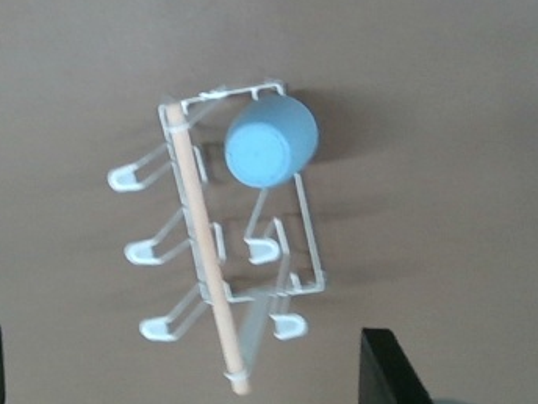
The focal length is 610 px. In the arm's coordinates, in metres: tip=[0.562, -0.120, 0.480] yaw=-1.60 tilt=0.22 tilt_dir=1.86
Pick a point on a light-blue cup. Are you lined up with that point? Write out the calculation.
Light-blue cup: at (271, 140)
Spot straight below the gripper: (290, 150)
Error right in the picture ≈ -0.015 m
Error up in the picture ≈ 0.008 m
Picture right, in the arm's axes = (cos(yaw), sin(yaw)) = (cos(-1.60), sin(-1.60)) = (-0.029, -1.000)
Picture up, in the arm's axes = (-sin(yaw), cos(yaw)) = (1.000, -0.029)
Move = error right × picture right + error up × picture up = -0.015 × (-0.029, -1.000) + 0.008 × (1.000, -0.029) = (0.008, 0.015) m
Goal = tip + move = (0.562, -0.120) + (0.008, 0.015) = (0.570, -0.105) m
Length of the move = √(0.008² + 0.015²) = 0.017 m
Lined up (within 0.02 m)? 0.017 < 0.02, so yes
